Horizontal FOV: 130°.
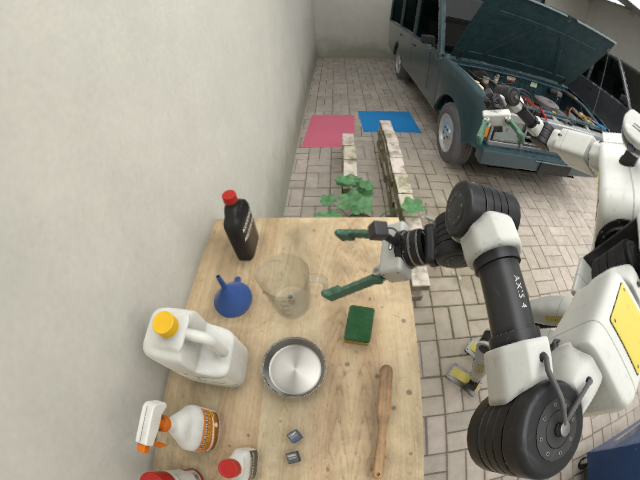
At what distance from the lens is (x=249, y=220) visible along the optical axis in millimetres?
796

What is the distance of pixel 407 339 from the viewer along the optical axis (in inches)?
25.93

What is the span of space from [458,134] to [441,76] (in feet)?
2.231

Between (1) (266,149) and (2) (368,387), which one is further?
(1) (266,149)

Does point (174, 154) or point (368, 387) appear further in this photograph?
point (174, 154)

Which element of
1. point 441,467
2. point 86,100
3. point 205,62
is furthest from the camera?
point 441,467

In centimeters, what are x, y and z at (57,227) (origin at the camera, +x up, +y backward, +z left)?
(2.1, -31.8, 43.1)

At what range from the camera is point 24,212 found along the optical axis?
0.813 feet

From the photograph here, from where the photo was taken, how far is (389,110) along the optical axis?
11.110ft

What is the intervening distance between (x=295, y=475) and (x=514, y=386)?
519 millimetres

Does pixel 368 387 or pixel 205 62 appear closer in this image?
pixel 368 387

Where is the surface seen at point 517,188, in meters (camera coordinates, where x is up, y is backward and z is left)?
(0.522, -2.327, -2.000)

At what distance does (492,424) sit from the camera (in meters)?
0.195

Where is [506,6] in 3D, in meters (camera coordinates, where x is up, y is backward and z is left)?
(1.792, -1.275, -1.431)

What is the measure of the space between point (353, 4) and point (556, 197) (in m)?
5.158

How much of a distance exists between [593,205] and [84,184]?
4023 millimetres

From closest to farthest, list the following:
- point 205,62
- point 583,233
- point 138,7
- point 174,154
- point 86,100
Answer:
point 86,100 → point 138,7 → point 174,154 → point 205,62 → point 583,233

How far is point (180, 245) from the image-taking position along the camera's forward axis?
0.739 metres

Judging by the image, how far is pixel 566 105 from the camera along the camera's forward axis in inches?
80.76

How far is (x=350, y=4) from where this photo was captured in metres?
4.302

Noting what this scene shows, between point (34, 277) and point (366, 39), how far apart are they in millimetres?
6519

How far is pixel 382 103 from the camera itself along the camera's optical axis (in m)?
3.541

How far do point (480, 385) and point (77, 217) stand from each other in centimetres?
183.7
